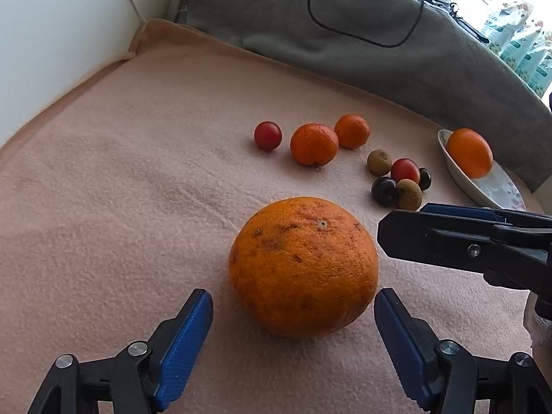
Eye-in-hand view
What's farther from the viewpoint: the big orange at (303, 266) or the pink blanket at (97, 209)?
pink blanket
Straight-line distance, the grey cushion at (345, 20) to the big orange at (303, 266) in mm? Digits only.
359
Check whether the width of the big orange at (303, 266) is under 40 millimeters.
Nope.
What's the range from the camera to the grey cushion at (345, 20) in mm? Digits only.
303
